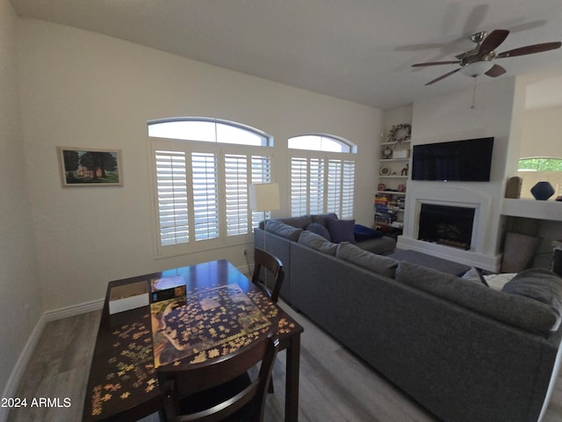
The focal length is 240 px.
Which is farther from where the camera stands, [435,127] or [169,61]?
[435,127]

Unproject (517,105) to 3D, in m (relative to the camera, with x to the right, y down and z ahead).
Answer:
(3.68, -1.65, 3.70)

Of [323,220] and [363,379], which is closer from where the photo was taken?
[363,379]

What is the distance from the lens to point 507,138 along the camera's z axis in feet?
12.1

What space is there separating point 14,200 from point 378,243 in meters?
4.46

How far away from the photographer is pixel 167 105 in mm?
2947

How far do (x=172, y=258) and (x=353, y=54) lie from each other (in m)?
3.46

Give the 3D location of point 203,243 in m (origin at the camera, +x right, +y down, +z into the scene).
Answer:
(-1.10, 0.46, 3.36)

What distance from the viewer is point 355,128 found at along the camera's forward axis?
16.2ft

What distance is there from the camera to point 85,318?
8.51 ft

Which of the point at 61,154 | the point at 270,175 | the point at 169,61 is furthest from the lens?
the point at 270,175

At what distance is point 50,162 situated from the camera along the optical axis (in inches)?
94.5

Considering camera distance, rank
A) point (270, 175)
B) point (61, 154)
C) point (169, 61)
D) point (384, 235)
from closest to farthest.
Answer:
point (61, 154) < point (169, 61) < point (270, 175) < point (384, 235)

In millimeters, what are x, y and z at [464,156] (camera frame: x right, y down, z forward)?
(3156, -931, 4098)

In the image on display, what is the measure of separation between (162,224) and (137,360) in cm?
224

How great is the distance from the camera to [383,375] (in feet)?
6.19

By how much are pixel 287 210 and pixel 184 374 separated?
3499mm

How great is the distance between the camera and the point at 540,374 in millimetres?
1114

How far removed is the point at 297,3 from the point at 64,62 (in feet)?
7.72

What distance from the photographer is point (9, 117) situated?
1.97 m

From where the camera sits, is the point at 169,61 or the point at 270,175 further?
the point at 270,175

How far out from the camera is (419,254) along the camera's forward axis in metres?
4.62

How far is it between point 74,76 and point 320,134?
3.53m
